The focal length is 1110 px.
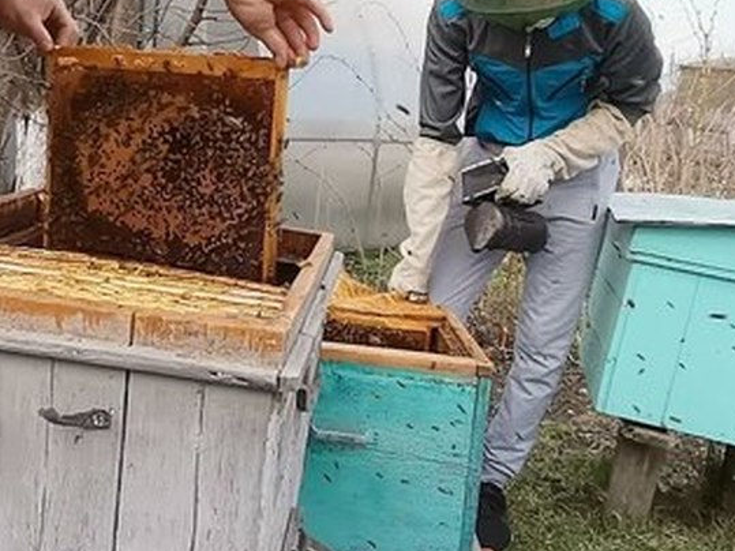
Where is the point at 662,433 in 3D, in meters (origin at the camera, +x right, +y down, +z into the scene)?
(0.86, 0.46, 3.39)

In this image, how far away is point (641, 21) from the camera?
10.2ft

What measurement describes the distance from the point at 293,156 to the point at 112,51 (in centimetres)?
452

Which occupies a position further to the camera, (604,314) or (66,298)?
(604,314)

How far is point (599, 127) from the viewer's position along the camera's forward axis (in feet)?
10.2

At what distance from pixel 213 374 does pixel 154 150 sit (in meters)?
0.75

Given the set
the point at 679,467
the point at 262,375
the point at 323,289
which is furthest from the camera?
the point at 679,467

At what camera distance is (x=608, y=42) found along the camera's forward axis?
3.08 meters

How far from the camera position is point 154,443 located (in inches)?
51.3

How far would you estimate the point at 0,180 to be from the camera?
4484 mm

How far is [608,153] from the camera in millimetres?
3179

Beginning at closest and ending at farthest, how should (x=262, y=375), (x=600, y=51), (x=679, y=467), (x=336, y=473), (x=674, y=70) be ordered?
(x=262, y=375), (x=336, y=473), (x=600, y=51), (x=679, y=467), (x=674, y=70)

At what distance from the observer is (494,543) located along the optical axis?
310 centimetres

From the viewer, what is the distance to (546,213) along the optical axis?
3.20 meters

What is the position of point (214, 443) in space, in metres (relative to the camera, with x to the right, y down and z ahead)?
(-0.18, 0.20, 1.29)

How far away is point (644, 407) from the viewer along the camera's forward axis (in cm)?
320

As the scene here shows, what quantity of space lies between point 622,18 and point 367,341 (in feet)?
3.70

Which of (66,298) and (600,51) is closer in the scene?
(66,298)

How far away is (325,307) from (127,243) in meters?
0.42

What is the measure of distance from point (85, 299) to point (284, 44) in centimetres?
56

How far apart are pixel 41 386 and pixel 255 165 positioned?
0.67m

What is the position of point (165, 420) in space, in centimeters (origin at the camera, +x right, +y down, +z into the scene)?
(-24, 17, 129)
